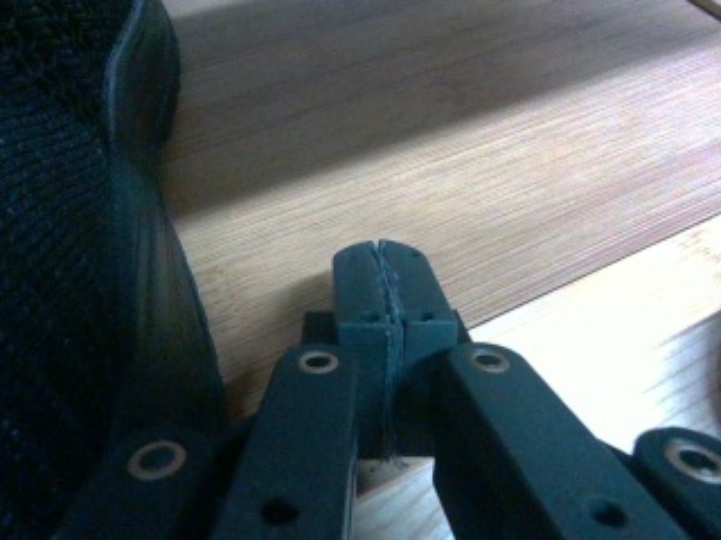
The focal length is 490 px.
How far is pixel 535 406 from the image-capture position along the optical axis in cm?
6.2

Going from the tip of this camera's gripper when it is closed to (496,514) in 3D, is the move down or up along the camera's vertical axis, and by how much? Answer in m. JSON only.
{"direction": "down", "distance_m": 0.020}

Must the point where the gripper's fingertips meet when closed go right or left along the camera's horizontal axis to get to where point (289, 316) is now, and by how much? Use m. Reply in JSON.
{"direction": "left", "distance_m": 0.019}

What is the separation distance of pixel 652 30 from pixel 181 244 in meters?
0.178

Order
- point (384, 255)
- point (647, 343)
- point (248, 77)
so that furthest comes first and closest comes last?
point (248, 77) > point (647, 343) > point (384, 255)

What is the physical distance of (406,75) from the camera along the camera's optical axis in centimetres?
16.3

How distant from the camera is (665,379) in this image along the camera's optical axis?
113 mm

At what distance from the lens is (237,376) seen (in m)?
0.098

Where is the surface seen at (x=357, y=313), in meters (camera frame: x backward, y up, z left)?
(-0.078, -0.007, 0.001)

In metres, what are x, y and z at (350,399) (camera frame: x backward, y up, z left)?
(-0.062, -0.016, 0.001)

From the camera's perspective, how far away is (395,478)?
0.095 m

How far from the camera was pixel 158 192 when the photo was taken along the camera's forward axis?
0.424 ft

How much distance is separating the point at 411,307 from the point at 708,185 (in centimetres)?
11.1

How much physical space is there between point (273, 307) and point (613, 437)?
77 millimetres

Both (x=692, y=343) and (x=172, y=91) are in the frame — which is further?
(x=172, y=91)

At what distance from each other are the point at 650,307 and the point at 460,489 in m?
0.074

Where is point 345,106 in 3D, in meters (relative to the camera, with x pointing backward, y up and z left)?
(-0.154, 0.051, 0.005)

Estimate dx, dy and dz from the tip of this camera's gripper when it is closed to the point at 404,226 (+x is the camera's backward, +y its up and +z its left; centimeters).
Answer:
(-1.6, 1.9, -0.9)

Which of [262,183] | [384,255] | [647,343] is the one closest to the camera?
[384,255]

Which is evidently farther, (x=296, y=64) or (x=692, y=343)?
(x=296, y=64)

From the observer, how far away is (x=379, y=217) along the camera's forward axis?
13.1 centimetres

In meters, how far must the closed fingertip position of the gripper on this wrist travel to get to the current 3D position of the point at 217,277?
0.038

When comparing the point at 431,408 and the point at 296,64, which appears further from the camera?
the point at 296,64

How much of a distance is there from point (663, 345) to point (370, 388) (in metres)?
0.078

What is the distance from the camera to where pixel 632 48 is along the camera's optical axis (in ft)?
0.571

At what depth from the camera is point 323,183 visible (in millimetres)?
137
